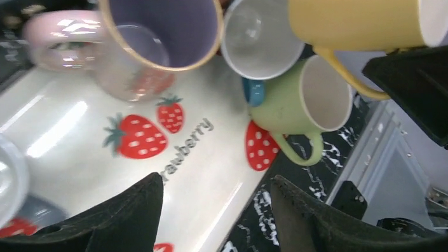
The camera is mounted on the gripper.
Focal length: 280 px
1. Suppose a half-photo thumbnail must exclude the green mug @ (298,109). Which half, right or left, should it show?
left
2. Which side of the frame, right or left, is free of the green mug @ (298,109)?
left
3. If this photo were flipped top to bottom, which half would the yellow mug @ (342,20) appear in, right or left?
right
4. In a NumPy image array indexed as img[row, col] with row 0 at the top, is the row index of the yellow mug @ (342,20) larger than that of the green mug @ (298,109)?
no
